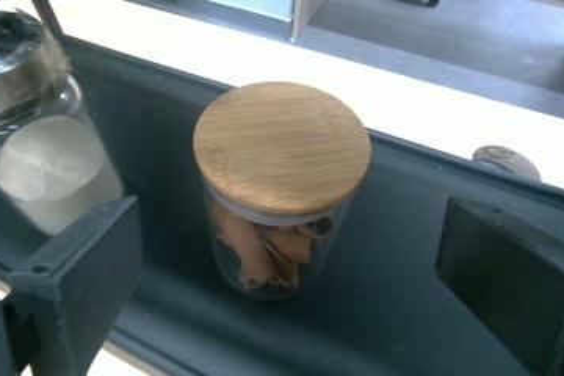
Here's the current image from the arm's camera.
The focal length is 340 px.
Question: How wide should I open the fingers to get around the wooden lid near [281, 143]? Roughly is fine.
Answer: 66 mm

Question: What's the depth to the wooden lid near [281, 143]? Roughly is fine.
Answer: 129 mm

